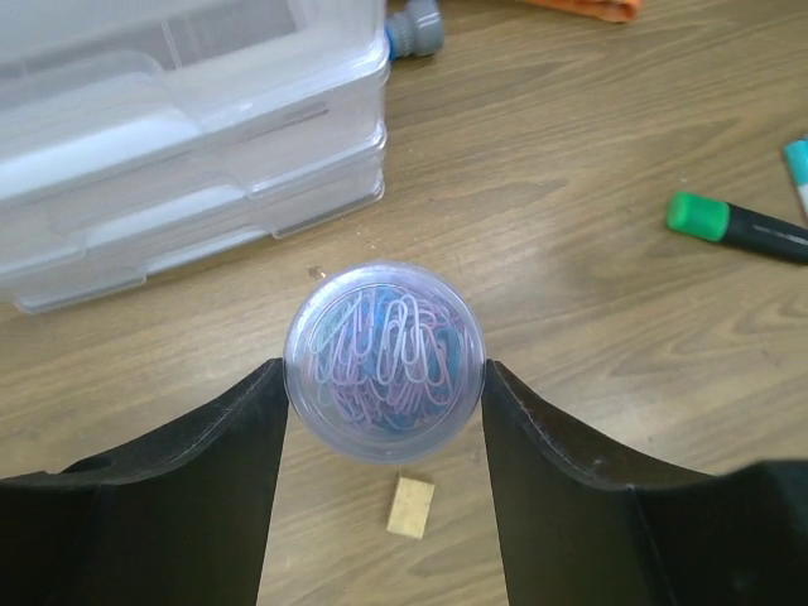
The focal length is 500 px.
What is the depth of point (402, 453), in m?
0.15
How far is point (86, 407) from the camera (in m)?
0.30
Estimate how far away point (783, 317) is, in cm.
33.0
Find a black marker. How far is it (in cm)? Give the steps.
Location: (702, 217)
Endpoints: (735, 247), (744, 209)
Size in the image = √((744 - 735)² + (247 - 209)²) = 39 px
True size ≈ 2.5 cm
Distance from the camera = focal length × true size / size in the image = 500 × 2.5 / 39 = 32.1 cm
